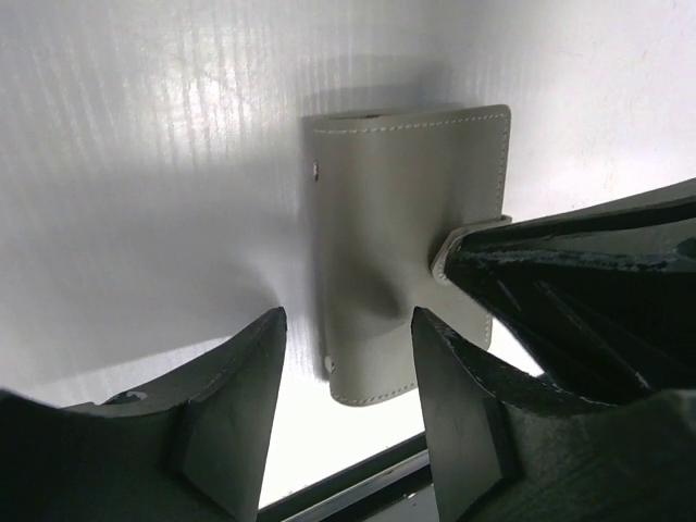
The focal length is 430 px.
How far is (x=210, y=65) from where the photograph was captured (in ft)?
0.375

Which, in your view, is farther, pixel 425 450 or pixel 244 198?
pixel 425 450

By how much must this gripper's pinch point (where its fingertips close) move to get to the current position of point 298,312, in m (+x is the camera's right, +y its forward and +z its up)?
(-0.014, 0.007, 0.003)

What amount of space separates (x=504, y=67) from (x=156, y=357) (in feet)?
0.540

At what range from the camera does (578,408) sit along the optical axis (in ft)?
0.216

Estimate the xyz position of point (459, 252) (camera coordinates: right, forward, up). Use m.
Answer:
(0.042, 0.147, 0.007)

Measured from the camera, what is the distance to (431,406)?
110 mm

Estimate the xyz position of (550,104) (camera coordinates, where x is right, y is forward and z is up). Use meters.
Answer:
(0.091, 0.177, 0.073)

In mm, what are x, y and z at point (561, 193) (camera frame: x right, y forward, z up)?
(108, 201, 40)

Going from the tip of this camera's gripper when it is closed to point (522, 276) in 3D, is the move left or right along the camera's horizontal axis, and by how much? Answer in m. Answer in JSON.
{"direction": "right", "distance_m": 0.056}

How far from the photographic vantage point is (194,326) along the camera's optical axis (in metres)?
0.140

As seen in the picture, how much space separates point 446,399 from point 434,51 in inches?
4.59

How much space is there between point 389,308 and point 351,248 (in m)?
0.028

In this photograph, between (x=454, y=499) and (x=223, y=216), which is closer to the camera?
(x=454, y=499)

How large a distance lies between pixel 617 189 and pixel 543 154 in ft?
0.225

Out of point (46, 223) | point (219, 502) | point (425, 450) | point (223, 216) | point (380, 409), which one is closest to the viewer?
point (219, 502)

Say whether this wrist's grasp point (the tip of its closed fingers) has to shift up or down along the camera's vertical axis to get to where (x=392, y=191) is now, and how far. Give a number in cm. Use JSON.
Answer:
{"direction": "up", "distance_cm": 4.4}

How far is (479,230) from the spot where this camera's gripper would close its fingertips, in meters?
0.064

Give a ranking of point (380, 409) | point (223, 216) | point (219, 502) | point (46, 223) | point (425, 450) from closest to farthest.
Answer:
point (219, 502), point (46, 223), point (223, 216), point (380, 409), point (425, 450)

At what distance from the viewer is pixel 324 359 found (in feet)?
0.555

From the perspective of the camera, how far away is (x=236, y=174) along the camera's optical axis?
12.8 cm

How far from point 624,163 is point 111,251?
0.793 feet

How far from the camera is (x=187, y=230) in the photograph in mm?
128

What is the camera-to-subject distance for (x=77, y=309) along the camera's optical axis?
0.398 feet

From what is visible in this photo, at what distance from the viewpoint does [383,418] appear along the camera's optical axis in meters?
0.201

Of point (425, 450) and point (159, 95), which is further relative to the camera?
point (425, 450)

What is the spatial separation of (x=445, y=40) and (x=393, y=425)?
0.169 m
